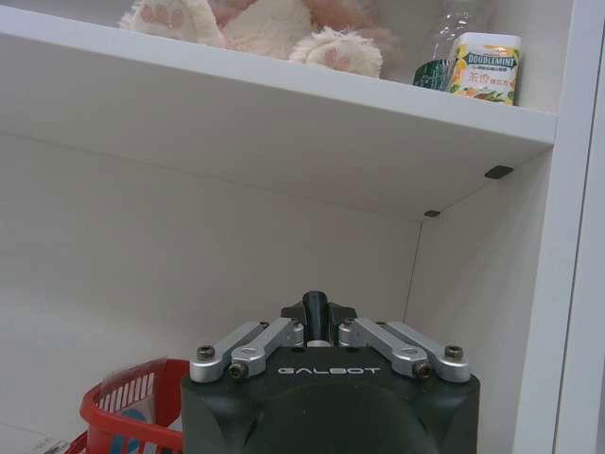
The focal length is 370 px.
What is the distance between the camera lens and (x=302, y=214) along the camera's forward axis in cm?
43.8

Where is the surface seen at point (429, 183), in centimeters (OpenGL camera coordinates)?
(10.7, 3.6, -29.9)

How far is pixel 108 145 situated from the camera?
404 mm

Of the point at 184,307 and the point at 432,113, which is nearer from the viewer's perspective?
the point at 432,113

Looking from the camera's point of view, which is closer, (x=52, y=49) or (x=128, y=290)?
(x=52, y=49)

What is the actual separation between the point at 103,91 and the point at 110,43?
6.1cm

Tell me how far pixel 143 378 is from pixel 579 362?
0.338m

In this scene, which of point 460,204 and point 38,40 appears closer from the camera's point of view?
point 38,40

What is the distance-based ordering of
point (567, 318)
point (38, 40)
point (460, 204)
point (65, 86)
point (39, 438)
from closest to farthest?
point (567, 318) < point (38, 40) < point (65, 86) < point (460, 204) < point (39, 438)

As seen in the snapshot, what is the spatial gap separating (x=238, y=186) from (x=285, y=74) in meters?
0.249

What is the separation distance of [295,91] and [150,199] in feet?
0.982

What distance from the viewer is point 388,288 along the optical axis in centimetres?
42.2

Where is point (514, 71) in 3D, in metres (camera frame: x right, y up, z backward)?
(0.148, 0.107, -0.249)

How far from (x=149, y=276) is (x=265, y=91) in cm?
29.8

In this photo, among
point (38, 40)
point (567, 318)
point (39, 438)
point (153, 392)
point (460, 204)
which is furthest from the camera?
point (39, 438)

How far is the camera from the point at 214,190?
0.444 m

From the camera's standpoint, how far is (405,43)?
0.466m

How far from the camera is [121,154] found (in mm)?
434

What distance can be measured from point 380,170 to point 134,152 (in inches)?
10.87

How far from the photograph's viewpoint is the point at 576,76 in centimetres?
20.4

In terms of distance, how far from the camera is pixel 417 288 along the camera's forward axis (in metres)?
0.390

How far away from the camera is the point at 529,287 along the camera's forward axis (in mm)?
191

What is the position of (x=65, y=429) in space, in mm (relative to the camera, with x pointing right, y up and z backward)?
(-257, -223, -405)
